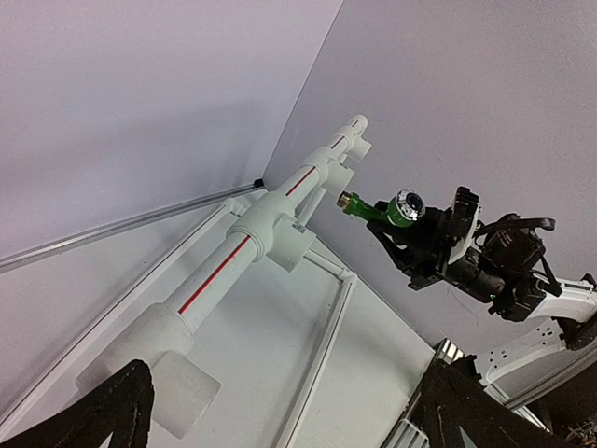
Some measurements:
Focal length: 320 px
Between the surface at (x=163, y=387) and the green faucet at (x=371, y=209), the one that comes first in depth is the surface at (x=163, y=387).
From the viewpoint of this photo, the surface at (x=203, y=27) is five hundred five millimetres away.
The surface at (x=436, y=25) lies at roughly five hundred sixty-nine millimetres from the camera.
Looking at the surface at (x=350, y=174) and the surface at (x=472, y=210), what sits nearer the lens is the surface at (x=472, y=210).
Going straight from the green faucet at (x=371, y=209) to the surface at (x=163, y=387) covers three hundred two millimetres.
